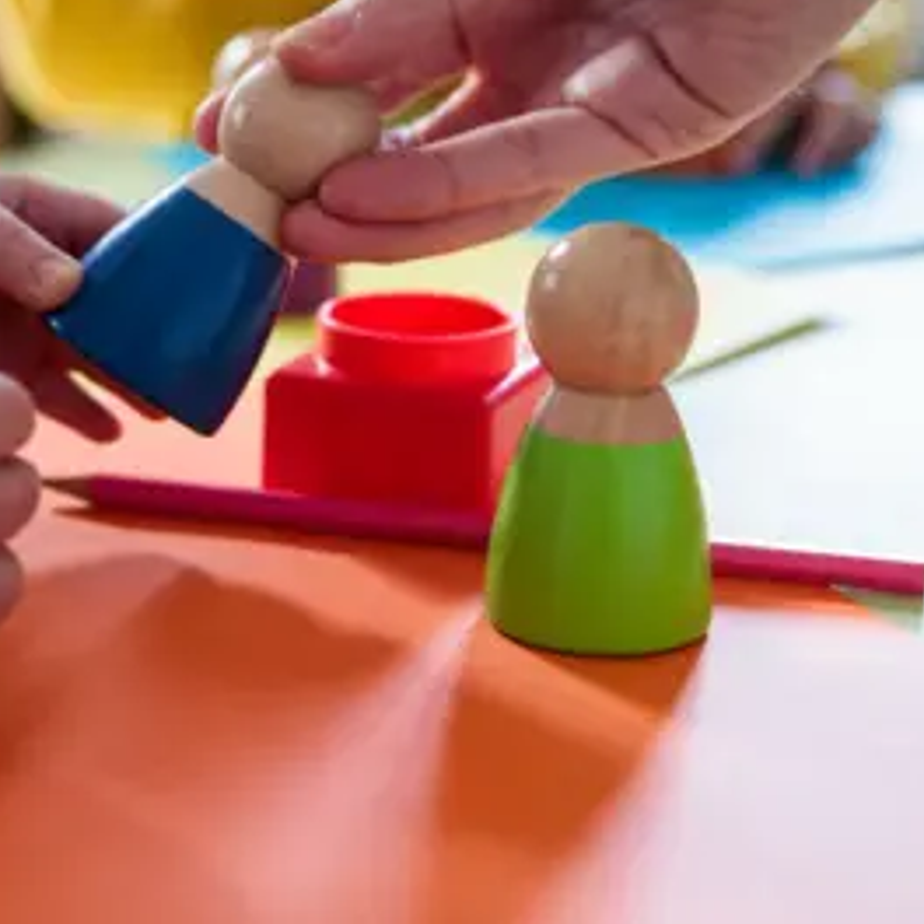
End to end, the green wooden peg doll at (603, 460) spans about 3.2 inches.
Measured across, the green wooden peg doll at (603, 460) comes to 1.3 inches.
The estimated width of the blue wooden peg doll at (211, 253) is 1.3 inches.
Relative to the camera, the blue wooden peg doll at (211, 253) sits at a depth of 26.8 inches.
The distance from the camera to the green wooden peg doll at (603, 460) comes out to 25.5 inches.
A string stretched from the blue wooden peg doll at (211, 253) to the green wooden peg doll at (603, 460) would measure 3.7 inches.
